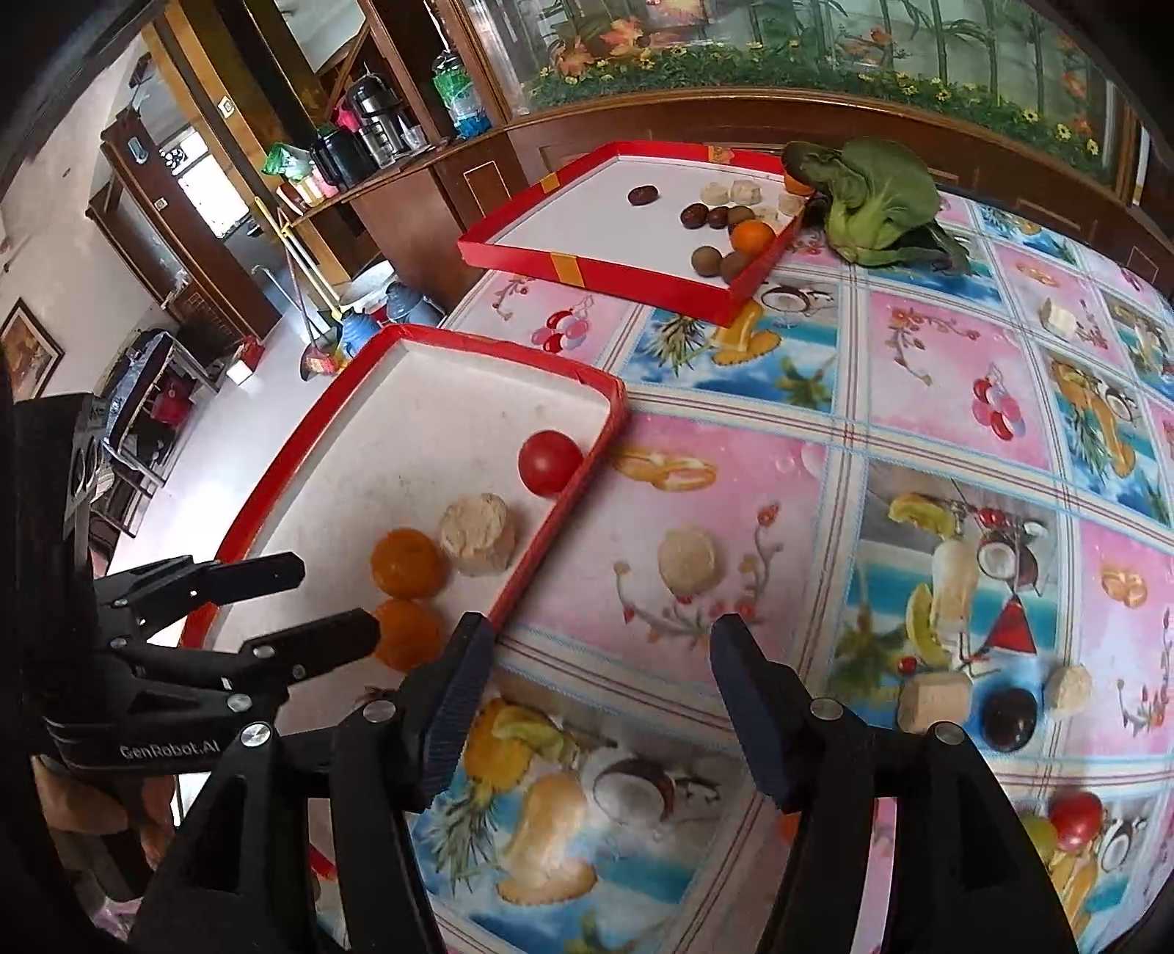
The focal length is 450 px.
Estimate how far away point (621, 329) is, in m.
0.285
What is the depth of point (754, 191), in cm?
31.6
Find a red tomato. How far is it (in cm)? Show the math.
Position in the image: (548, 459)
Endpoints: (527, 488), (565, 435)
Apparent size = √((565 − 527)² + (488 − 435)²) = 65 px
Physical size ≈ 3.1 cm
Depth = focal length × physical size / apparent size = 450 × 3.1 / 65 = 21.5 cm
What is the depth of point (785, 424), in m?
0.218
